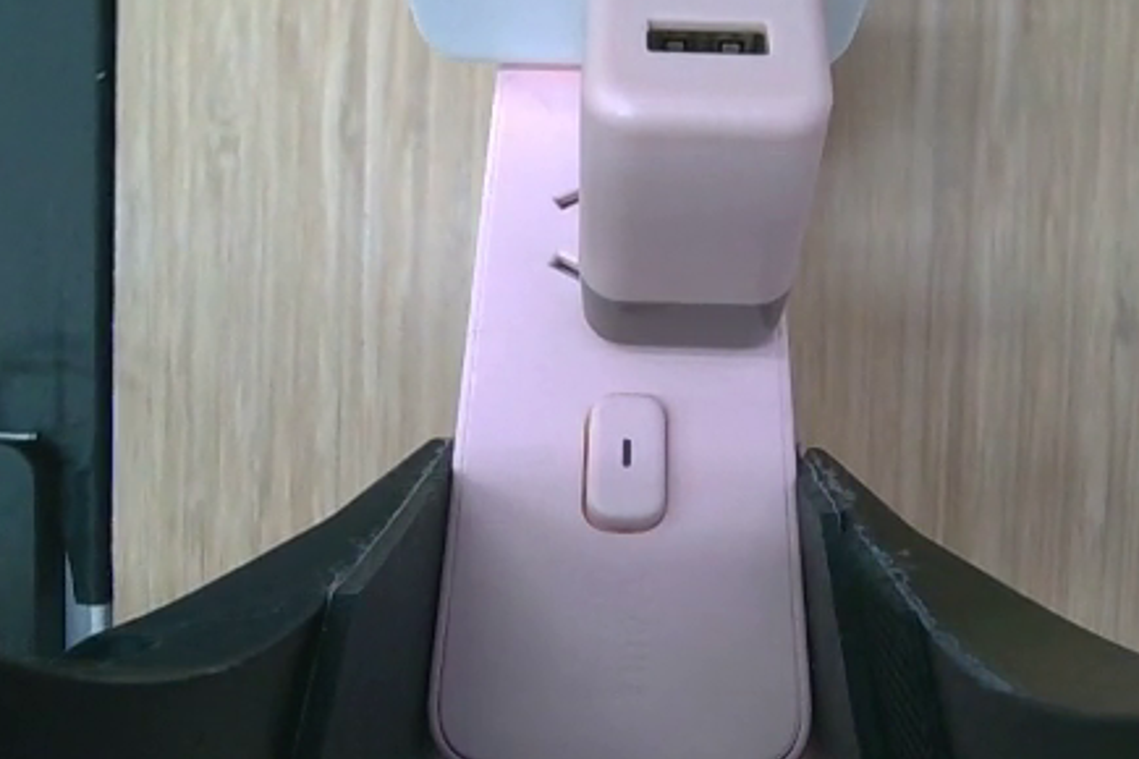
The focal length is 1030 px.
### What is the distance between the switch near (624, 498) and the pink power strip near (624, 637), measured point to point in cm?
1.6 centimetres

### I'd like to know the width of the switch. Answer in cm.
1.0 centimetres

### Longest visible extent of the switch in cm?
1.8 centimetres

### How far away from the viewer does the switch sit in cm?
12.4 centimetres

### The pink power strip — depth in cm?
11.9 centimetres

